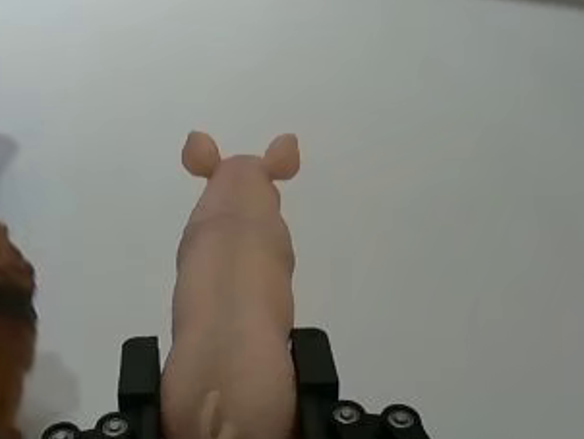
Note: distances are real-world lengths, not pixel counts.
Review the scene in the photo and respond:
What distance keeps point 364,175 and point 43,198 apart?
151 mm

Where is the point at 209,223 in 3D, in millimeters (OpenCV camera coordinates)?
(-20, 1, 180)

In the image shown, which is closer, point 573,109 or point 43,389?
point 43,389

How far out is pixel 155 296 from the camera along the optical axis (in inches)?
11.94

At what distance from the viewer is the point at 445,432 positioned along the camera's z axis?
272 mm

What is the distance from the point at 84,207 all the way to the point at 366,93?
16.9 cm

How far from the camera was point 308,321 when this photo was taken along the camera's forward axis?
301 millimetres

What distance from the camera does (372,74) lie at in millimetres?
434

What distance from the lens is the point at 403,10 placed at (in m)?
0.490

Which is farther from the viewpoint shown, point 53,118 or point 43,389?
point 53,118

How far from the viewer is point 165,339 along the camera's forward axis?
289 millimetres

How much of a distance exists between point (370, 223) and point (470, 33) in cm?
18.8

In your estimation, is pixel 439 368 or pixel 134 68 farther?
pixel 134 68

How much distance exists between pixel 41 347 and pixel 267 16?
27.3 centimetres

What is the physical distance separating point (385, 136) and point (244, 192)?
0.215 meters

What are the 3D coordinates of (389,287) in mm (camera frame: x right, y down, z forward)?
(39, 27, 318)

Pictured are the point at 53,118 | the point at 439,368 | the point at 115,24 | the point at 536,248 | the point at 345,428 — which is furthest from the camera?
the point at 115,24

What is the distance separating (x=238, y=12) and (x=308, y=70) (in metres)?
0.077

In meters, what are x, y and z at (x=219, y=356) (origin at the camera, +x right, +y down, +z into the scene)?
(-0.015, 0.028, 0.159)

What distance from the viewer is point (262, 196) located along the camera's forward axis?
0.188 metres

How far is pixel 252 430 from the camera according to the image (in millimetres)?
155

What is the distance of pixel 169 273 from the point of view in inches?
12.31

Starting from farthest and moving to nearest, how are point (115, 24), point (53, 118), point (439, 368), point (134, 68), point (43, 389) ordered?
point (115, 24)
point (134, 68)
point (53, 118)
point (439, 368)
point (43, 389)
